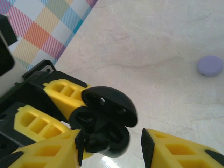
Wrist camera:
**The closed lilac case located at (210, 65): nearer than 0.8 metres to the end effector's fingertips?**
Yes

